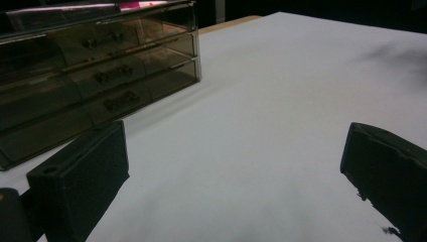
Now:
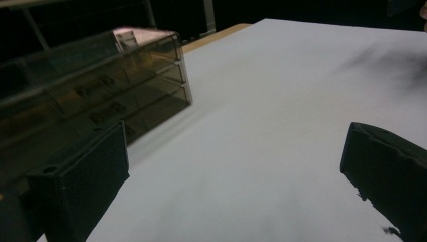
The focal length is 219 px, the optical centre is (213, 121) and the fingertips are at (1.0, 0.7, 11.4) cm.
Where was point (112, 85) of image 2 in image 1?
[121, 42]
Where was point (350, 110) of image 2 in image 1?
[360, 101]
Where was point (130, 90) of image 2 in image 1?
[139, 52]
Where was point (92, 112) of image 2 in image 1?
[96, 69]
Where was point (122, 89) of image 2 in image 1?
[130, 50]
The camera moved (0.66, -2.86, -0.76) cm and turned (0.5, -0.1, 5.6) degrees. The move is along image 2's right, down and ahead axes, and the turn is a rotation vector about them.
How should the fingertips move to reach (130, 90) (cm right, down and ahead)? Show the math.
In image 1: (139, 52)
Lens distortion: small
With the camera's turn undone = (139, 52) rotated by (-0.5, 0.1, -5.6) degrees = (133, 62)
Disparity in y = 62 − 90 = -28 px
Pixels from centre = 62 − 121 = -59 px
Depth = (focal length × move down − pixels from centre × move ahead) / disparity = (219 × (-2.86) − (-59) × (-0.76)) / (-28) = (-626.34 − 44.84) / (-28) = -671.18 / (-28) = 24.0 cm
Right of the camera = (x − centre x) × depth / focal length = (130 − 213) × 24.0 / 219 = -9.1 cm
Down from the camera = (y − centre y) × depth / focal length = (90 − 121) × 24.0 / 219 = -3.4 cm
Offset = (right, down, depth) − fingertips = (-9.1, -3.4, 24.0) − (1.0, 0.7, 11.4) = (-10.1, -4.1, 12.6) cm
Between the fingers? no
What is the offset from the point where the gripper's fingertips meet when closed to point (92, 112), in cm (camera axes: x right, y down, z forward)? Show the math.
In image 1: (96, 69)
Lens distortion: small
With the camera's turn undone = (96, 69) rotated by (-0.5, 0.1, -5.6) degrees = (92, 83)
Disparity in y = 83 − 112 = -29 px
Pixels from centre = 83 − 121 = -38 px
Depth = (focal length × move down − pixels from centre × move ahead) / disparity = (219 × (-2.86) − (-38) × (-0.76)) / (-29) = (-626.34 − 28.88) / (-29) = -655.22 / (-29) = 22.6 cm
Right of the camera = (x − centre x) × depth / focal length = (92 − 213) × 22.6 / 219 = -12.5 cm
Down from the camera = (y − centre y) × depth / focal length = (112 − 121) × 22.6 / 219 = -0.9 cm
Offset = (right, down, depth) − fingertips = (-12.5, -0.9, 22.6) − (1.0, 0.7, 11.4) = (-13.5, -1.6, 11.2) cm
Between the fingers? no
